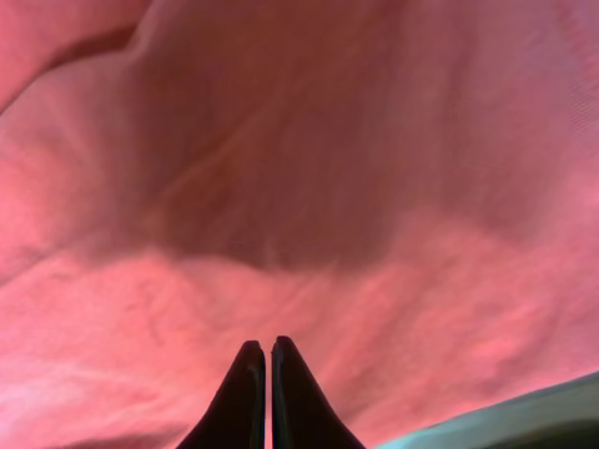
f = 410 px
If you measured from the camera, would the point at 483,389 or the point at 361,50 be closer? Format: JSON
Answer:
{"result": "point at 361,50"}
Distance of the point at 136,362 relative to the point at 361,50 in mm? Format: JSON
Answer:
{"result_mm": 117}
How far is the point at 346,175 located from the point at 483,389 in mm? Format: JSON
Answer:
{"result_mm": 89}
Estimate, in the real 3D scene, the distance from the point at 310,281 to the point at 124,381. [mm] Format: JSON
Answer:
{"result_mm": 72}
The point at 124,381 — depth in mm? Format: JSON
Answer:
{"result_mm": 131}
